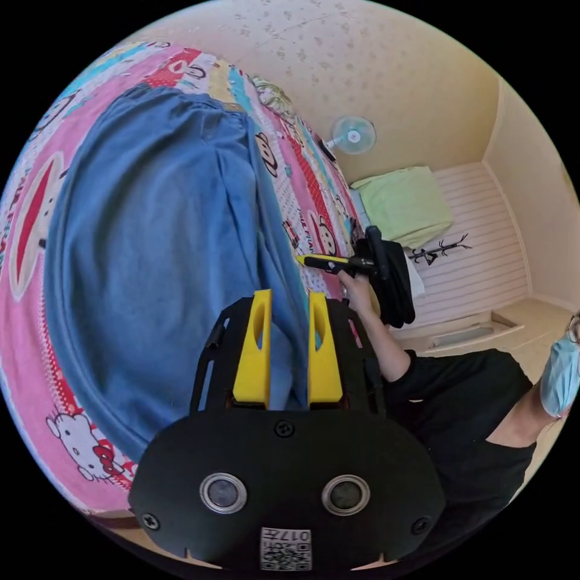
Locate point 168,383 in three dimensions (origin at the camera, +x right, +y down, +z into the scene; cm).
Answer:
(-11.5, 8.0, 12.0)

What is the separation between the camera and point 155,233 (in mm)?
138

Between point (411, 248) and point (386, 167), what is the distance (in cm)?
102.6

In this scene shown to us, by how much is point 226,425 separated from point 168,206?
220 millimetres

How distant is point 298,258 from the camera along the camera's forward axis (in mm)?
382

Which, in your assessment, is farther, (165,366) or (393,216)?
(393,216)

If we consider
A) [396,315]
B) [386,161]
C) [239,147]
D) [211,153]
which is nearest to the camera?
[211,153]

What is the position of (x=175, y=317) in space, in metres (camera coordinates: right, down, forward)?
(-0.114, 0.020, 0.142)

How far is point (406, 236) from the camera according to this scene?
5.420 feet

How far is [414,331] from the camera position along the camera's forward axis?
2013mm

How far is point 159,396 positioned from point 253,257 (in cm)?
18.4

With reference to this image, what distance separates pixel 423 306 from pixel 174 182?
2.658 meters

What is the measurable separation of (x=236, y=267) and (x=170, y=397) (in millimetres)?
159

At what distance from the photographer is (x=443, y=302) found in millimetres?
1778

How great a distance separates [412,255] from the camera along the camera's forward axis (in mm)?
1808

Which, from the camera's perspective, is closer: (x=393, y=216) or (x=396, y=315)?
(x=396, y=315)

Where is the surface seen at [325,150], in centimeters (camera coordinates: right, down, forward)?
(24.4, -108.9, 98.1)

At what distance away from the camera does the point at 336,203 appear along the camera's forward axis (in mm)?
782

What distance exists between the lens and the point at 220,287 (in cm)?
18.3

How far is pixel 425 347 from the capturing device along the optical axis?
4.968 ft

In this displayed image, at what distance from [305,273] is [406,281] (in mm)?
417

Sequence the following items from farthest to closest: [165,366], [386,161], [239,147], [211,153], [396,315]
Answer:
[386,161], [396,315], [239,147], [211,153], [165,366]

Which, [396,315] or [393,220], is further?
[393,220]
